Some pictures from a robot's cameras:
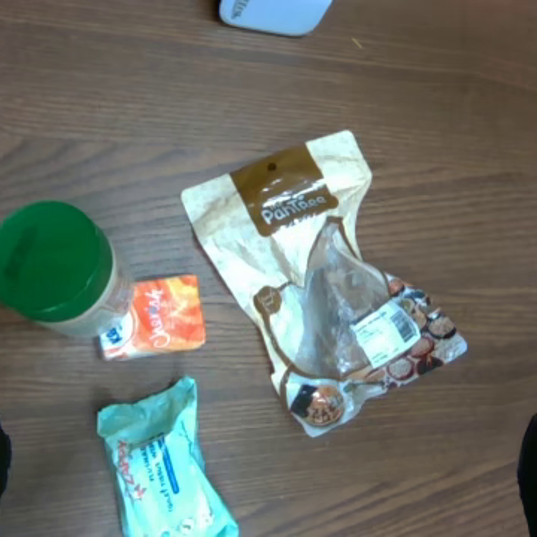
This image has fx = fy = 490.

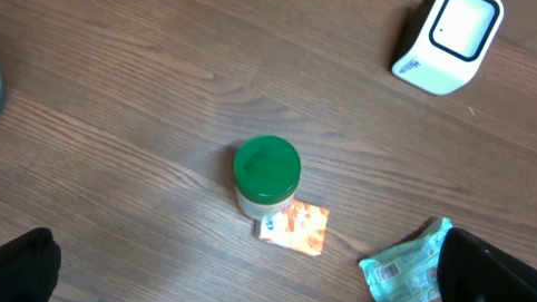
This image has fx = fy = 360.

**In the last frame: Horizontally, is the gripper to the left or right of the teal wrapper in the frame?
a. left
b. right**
a. left

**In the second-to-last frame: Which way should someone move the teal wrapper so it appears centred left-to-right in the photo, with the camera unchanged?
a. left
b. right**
b. right

